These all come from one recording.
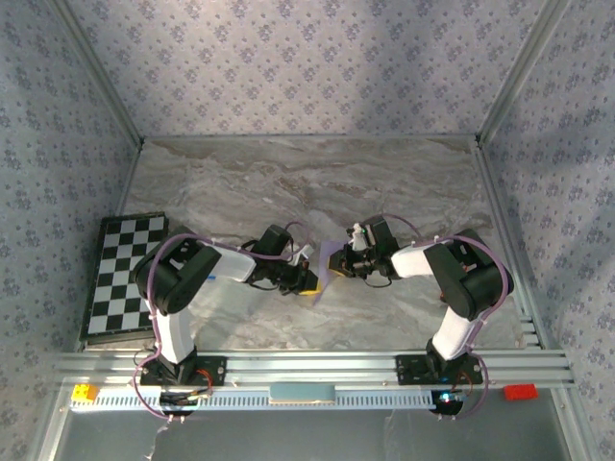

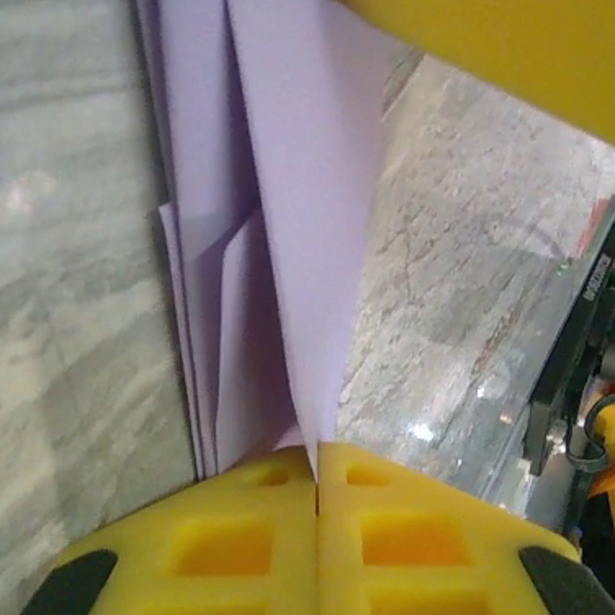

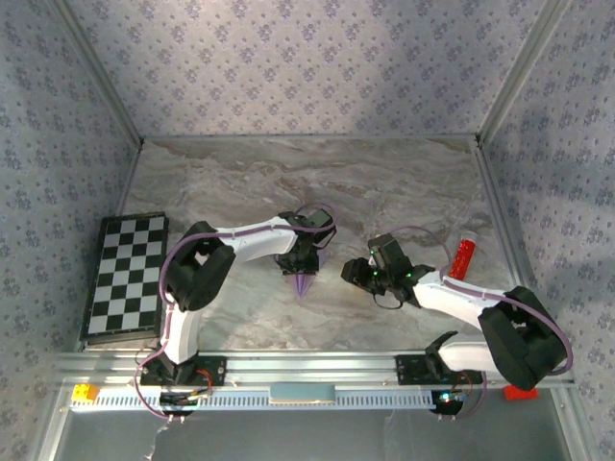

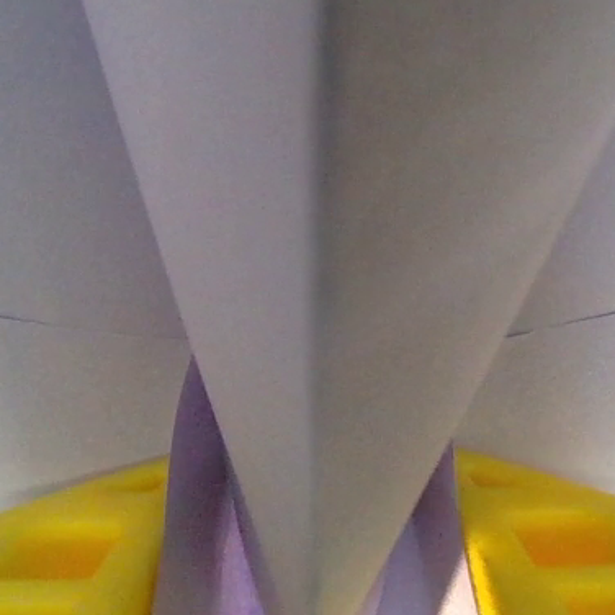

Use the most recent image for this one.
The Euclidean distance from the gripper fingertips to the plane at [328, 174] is 2.1 inches.
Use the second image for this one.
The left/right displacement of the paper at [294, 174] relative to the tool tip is 0.1 inches left.
